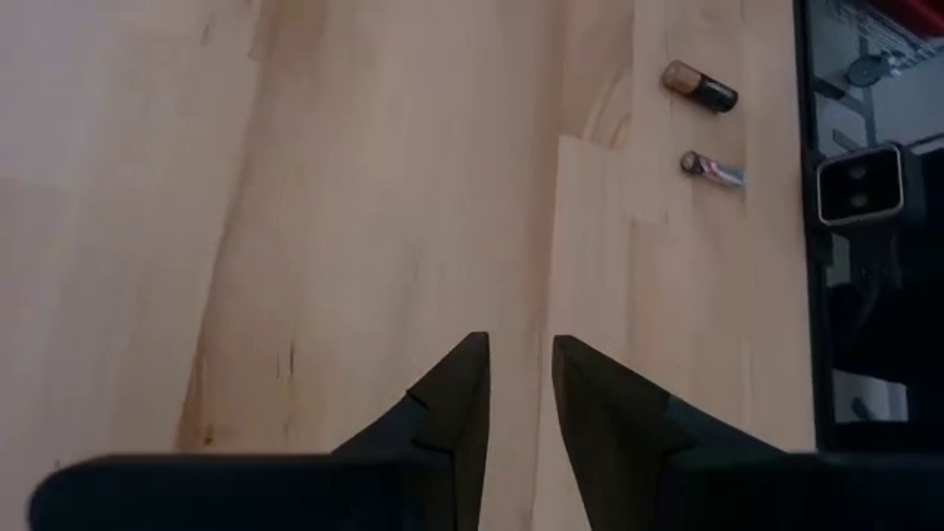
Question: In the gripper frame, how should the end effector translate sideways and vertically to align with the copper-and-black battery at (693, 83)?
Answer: 11.9 centimetres to the right; 6.4 centimetres up

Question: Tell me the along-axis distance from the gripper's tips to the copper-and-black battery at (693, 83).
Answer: 20.6 centimetres

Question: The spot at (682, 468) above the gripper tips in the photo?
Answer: no

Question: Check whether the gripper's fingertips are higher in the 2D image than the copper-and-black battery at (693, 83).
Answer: no

